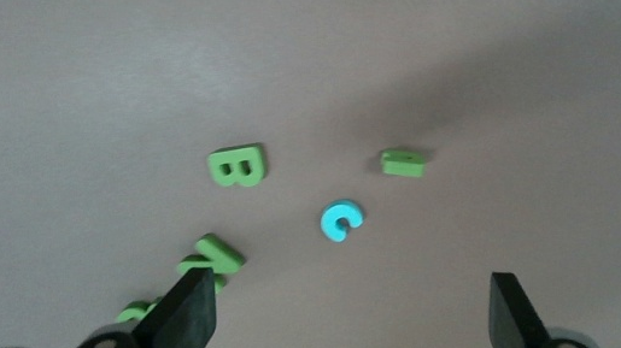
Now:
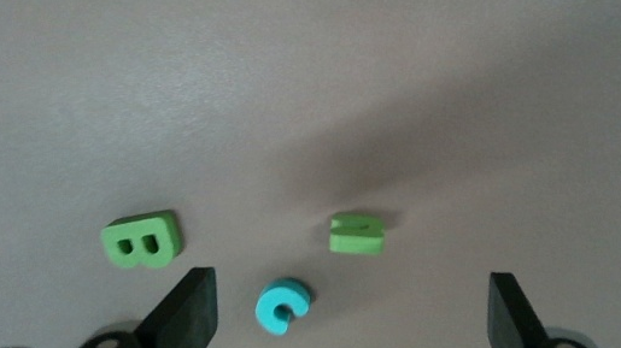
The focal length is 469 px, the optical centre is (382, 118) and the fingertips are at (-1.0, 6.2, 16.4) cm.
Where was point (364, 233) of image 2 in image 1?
[409, 161]
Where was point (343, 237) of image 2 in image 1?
[393, 163]
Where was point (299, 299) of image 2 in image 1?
[355, 214]
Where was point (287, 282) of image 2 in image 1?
[346, 201]
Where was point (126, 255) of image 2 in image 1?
[226, 176]
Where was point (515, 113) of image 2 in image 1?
[523, 76]
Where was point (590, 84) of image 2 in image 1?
[581, 56]
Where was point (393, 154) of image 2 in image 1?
[430, 105]
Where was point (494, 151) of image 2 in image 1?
[507, 104]
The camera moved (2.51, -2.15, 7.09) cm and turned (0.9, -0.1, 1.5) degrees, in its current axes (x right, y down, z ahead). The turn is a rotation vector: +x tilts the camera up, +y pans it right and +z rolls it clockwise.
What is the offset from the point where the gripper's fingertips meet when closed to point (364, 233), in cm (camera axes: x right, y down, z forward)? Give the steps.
Same point in image 1: (409, 161)
Lens distortion: small
With the camera's turn undone = (409, 161) rotated by (-0.9, 0.1, -1.5) degrees = (411, 168)
Disparity in y = 168 - 233 = -65 px
Pixels from centre = 168 - 118 = 50 px
Depth = (focal length * move down - pixels from centre * move ahead) / disparity = (469 * (-2.15) - 50 * 7.09) / (-65) = (-1008.35 - 354.5) / (-65) = -1362.85 / (-65) = 21.0 cm
Right of the camera = (x - centre x) * depth / focal length = (364 - 382) * 21.0 / 469 = -0.8 cm
Down from the camera = (y - centre y) * depth / focal length = (233 - 118) * 21.0 / 469 = 5.1 cm
From the fingertips = (right, down, depth) - fingertips = (-0.8, 5.1, 21.0) - (-1.0, 6.2, 16.4) = (0.2, -1.1, 4.6) cm
If I closed now, would that point be between the fingertips? no
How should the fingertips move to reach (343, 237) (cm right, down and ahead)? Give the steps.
Same point in image 1: (393, 163)
Lens distortion: small
With the camera's turn undone = (393, 163) rotated by (-0.9, 0.1, -1.5) degrees = (395, 170)
Disparity in y = 170 - 237 = -67 px
Pixels from centre = 170 - 118 = 52 px
Depth = (focal length * move down - pixels from centre * move ahead) / disparity = (469 * (-2.15) - 52 * 7.09) / (-67) = (-1008.35 - 368.68) / (-67) = -1377.03 / (-67) = 20.6 cm
Right of the camera = (x - centre x) * depth / focal length = (343 - 382) * 20.6 / 469 = -1.7 cm
Down from the camera = (y - centre y) * depth / focal length = (237 - 118) * 20.6 / 469 = 5.2 cm
From the fingertips = (right, down, depth) - fingertips = (-1.7, 5.2, 20.6) - (-1.0, 6.2, 16.4) = (-0.7, -1.0, 4.2) cm
If I closed now, would that point be between the fingertips? no
